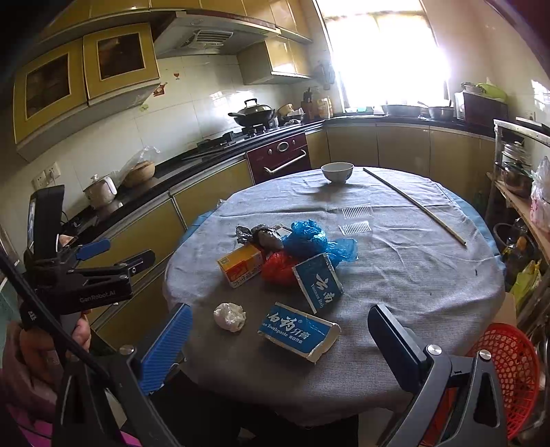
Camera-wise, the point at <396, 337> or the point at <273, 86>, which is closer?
point at <396, 337>
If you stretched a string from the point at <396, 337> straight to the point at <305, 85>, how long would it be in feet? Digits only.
8.1
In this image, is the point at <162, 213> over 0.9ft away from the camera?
Yes.
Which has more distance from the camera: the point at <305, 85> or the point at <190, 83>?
point at <305, 85>
